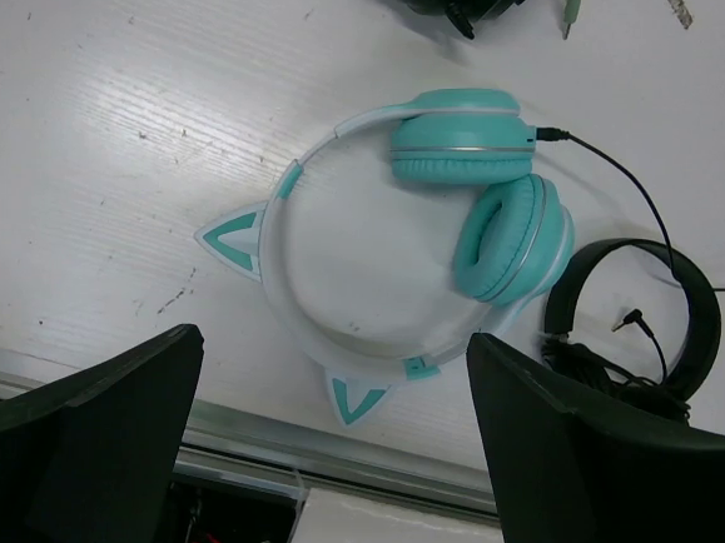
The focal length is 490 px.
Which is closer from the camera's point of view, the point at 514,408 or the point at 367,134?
the point at 514,408

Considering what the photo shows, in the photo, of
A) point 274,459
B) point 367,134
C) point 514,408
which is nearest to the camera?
point 514,408

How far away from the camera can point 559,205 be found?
0.981 feet

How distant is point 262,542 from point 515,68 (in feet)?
1.290

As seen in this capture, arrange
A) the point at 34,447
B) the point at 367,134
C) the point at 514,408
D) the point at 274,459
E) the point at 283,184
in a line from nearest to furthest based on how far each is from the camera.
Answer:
the point at 34,447, the point at 514,408, the point at 283,184, the point at 367,134, the point at 274,459

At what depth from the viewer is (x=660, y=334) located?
0.408 metres

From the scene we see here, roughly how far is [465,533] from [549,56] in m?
0.373

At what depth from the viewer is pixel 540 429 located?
9.3cm

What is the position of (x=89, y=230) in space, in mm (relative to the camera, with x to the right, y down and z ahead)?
(-176, -26, 312)

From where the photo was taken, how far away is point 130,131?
30.8cm

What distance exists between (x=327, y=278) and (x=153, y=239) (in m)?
0.119

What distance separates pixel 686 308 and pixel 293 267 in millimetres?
326

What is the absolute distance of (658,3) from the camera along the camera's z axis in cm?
36.7

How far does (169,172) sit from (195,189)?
0.77 inches

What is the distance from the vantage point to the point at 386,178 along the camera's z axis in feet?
1.133

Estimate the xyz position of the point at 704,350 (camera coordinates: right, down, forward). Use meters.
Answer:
(0.275, 0.064, 0.396)

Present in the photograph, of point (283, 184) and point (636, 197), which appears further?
point (636, 197)

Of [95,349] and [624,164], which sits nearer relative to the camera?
[95,349]

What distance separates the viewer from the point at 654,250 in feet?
1.270

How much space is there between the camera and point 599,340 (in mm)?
397

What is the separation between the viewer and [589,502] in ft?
0.244

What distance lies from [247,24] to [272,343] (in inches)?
8.32

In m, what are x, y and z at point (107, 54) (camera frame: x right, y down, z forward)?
(-0.157, -0.134, 0.299)
